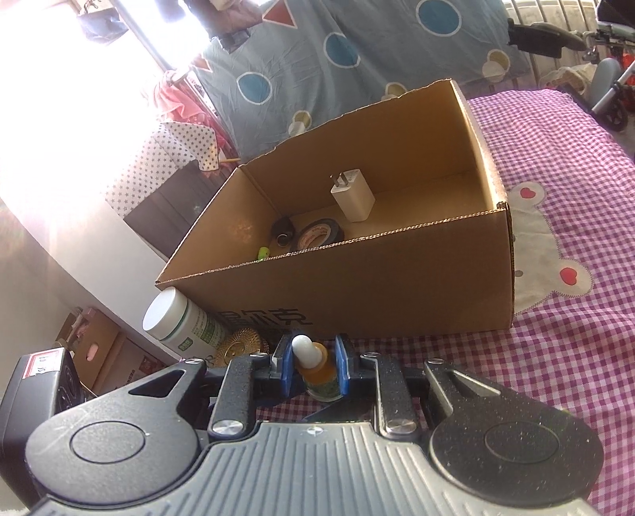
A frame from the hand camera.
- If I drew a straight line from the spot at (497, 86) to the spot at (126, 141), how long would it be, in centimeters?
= 173.4
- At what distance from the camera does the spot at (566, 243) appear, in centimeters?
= 17.9
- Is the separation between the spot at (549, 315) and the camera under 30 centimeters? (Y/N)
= Y.
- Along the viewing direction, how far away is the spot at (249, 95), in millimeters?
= 1430
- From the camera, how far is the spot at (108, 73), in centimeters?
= 131.8
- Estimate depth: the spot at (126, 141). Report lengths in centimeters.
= 97.3
